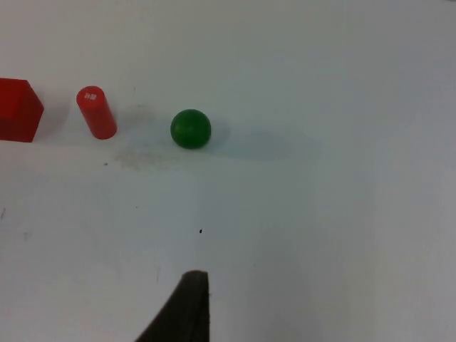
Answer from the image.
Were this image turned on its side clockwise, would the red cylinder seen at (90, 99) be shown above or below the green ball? Above.
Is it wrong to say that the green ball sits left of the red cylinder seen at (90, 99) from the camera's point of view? Yes.
